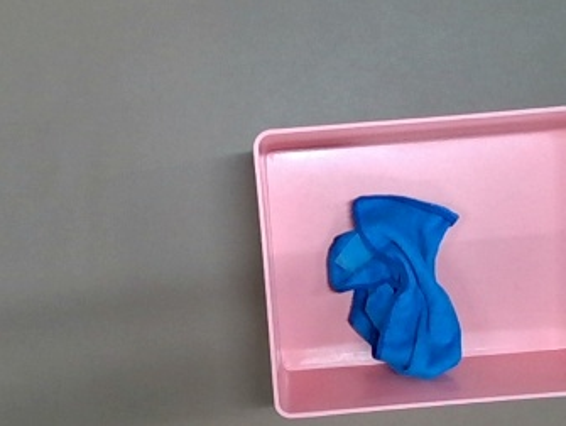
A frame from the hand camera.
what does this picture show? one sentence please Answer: a crumpled blue cloth lies in a shallow pink tray on a plain grey surface.
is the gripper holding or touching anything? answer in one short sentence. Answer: no gripper is visible in the photo, so nothing can be seen being held or touched.
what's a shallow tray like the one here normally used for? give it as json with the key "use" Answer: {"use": "holding or organizing small items"}
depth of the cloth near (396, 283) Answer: approx. 60.5 cm
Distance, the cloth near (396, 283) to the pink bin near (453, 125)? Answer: approx. 14.8 cm
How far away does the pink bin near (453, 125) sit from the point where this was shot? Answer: approx. 59.2 cm
